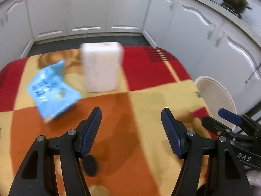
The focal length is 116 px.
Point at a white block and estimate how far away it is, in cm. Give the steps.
Pixel: (102, 68)
Endpoints: (83, 68), (121, 66)
Span in the image = √((121 - 83)² + (68 - 66)²) = 38 px
Actual span ≈ 5.9 cm
Distance = focal length · actual span / span in the image = 116 · 5.9 / 38 = 18.0 cm
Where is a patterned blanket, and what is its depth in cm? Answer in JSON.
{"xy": [151, 94], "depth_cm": 22.9}
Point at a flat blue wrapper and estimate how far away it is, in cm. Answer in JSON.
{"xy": [53, 91], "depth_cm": 15.8}
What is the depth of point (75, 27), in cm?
107.3
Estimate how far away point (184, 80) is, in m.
0.276
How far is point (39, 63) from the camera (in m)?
0.223
